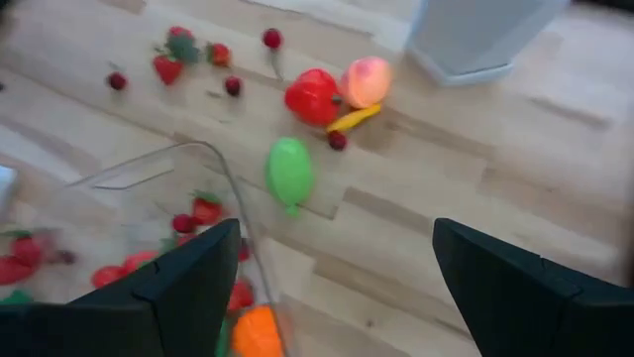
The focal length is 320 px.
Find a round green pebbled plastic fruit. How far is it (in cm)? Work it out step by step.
Position in the image: (289, 167)
Opposite edges: (289, 138), (289, 213)
Size in the image = 213 - 138 = 75 px
True size ≈ 7.8 cm
Distance from the camera = focal length * true size / size in the image = 320 * 7.8 / 75 = 33.3 cm
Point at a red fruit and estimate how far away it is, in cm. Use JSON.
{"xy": [168, 67], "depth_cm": 39.3}
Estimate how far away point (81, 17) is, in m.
0.458
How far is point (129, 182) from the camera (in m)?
0.383
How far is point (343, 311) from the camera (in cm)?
32.4
